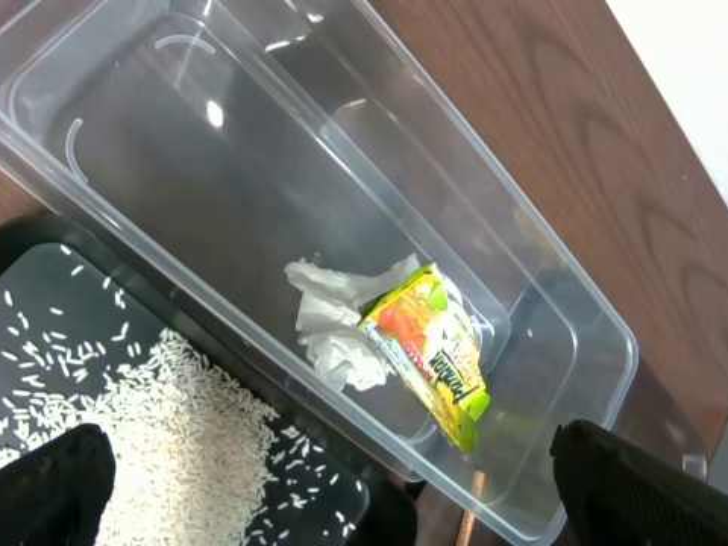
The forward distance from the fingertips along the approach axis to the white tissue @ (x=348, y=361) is 5.7 in.
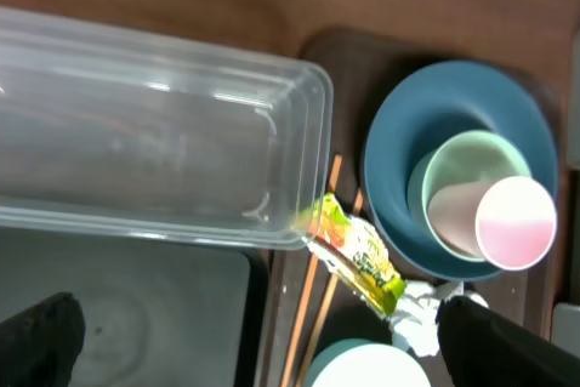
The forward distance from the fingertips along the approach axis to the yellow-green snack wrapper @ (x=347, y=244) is 9.3 in.
